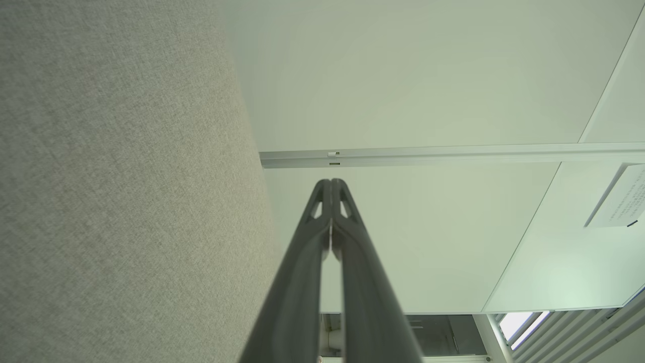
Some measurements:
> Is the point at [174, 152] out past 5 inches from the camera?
yes
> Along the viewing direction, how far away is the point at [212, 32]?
0.275 metres
